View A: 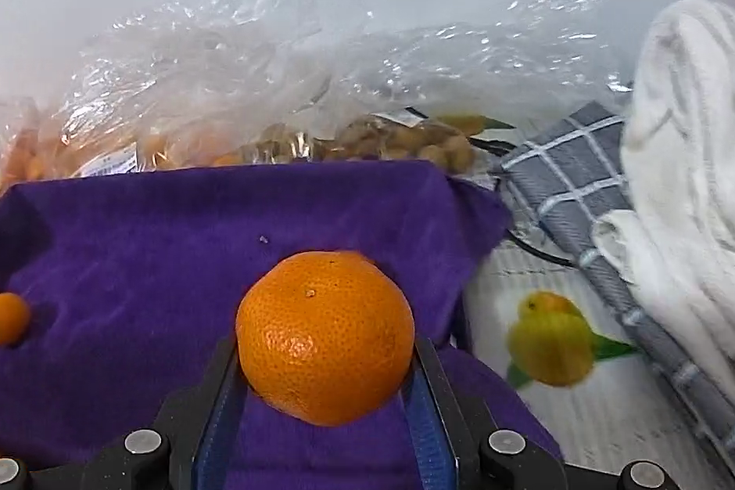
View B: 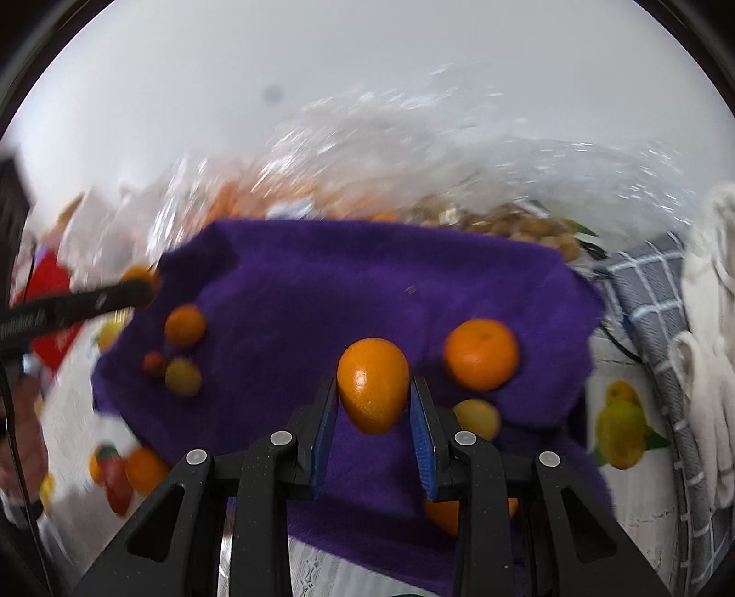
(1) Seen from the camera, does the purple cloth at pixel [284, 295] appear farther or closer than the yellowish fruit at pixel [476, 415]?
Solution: farther
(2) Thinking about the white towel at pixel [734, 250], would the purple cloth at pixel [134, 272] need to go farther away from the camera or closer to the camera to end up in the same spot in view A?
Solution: closer
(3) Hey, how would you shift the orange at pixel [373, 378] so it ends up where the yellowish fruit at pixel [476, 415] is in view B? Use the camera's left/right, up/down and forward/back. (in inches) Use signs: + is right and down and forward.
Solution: 1.9, 0.9, 0.5
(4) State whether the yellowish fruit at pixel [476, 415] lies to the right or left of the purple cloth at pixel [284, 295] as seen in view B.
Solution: right
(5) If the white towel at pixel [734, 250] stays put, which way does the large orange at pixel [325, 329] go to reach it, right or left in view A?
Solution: right
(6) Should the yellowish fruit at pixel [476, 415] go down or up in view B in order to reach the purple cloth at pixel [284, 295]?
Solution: up
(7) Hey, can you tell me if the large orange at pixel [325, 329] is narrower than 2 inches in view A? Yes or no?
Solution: Yes.
